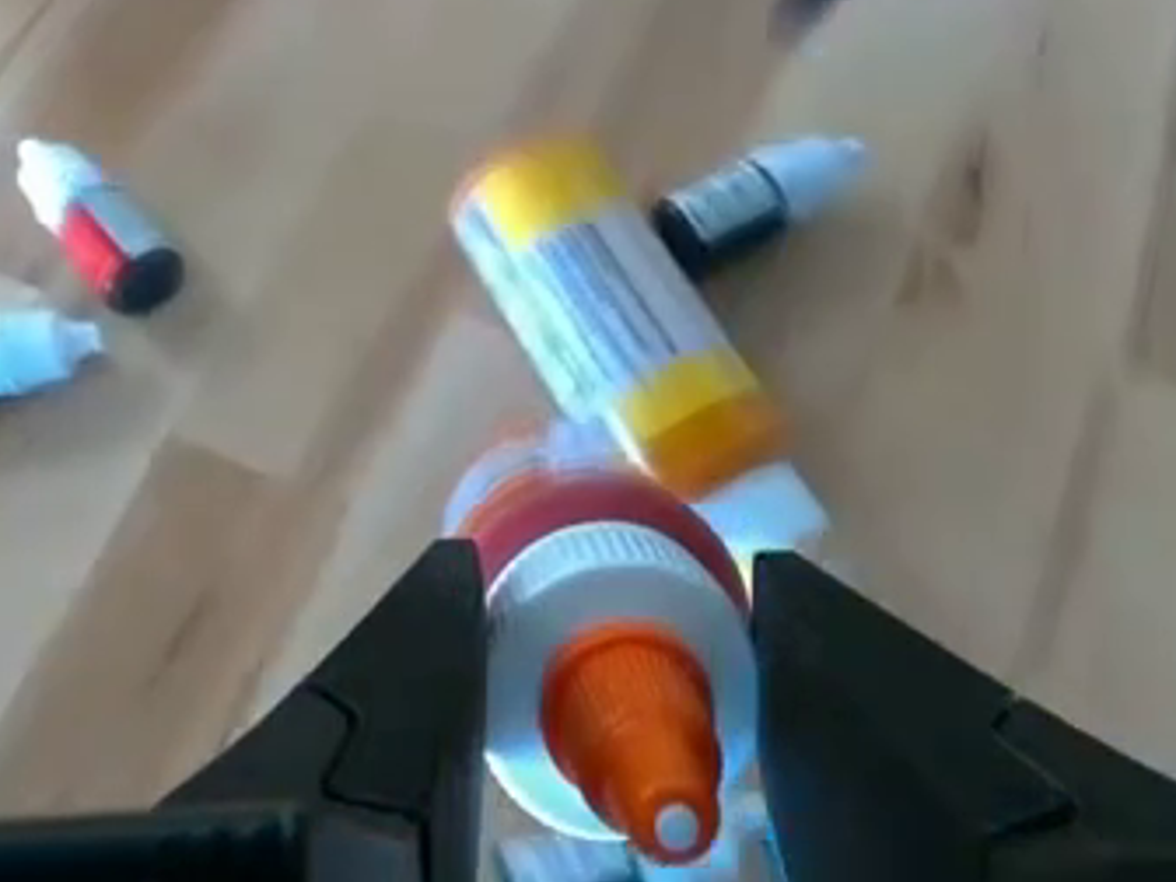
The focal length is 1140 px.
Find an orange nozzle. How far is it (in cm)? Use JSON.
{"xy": [631, 740], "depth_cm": 8.8}
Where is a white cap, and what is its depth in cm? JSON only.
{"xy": [33, 348], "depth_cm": 23.4}
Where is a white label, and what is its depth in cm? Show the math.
Position in the image: (593, 295)
Edge pixels: (513, 325), (653, 239)
Size in the image = √((653 − 513)² + (325 − 239)²) = 164 px
True size ≈ 3.2 cm
Depth = focal length × true size ÷ size in the image = 1140 × 3.2 ÷ 164 = 22.2 cm
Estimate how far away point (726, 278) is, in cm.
25.2
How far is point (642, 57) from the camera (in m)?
0.276
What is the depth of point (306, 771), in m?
0.064
